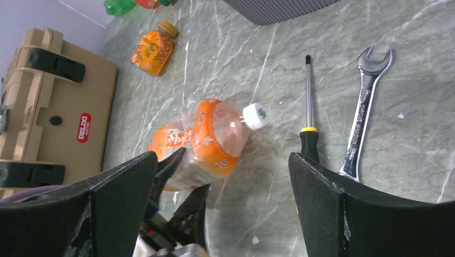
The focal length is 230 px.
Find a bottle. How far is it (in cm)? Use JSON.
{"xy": [211, 129], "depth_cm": 27.5}
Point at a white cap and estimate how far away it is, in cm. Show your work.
Pixel: (255, 114)
Opposite edges: (250, 104), (261, 127)
Span in pixels = √((261 − 250)² + (127 − 104)²) = 25 px
Actual span ≈ 3.0 cm
Depth = focal length × actual span / span in pixels = 230 × 3.0 / 25 = 27.6 cm
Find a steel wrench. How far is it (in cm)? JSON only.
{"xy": [373, 69], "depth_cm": 24.3}
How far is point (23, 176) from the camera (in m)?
0.477
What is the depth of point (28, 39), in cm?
53.2
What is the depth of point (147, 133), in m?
0.520
